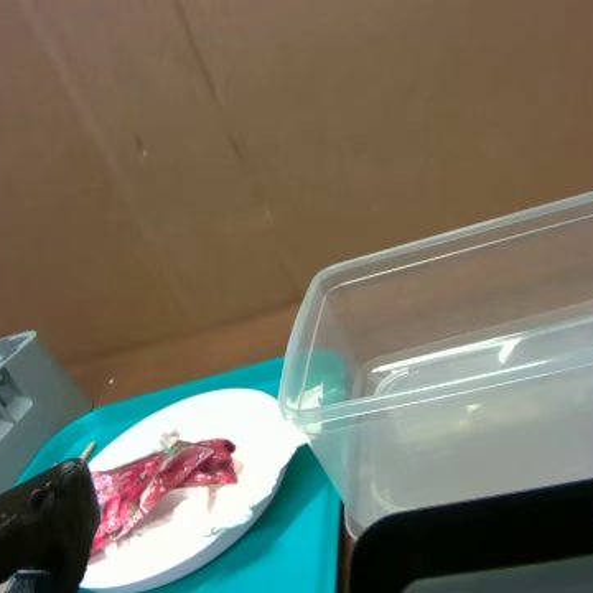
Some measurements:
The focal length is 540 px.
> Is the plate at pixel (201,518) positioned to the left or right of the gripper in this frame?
left
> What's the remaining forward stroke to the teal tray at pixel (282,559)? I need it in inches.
6.0 inches
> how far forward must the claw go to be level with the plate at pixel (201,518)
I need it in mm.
190 millimetres
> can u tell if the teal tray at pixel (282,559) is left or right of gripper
left
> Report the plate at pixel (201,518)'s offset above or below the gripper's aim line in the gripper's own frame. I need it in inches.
down by 8.4 inches
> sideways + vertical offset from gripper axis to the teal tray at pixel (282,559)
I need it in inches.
left by 1.6 inches and down by 8.1 inches
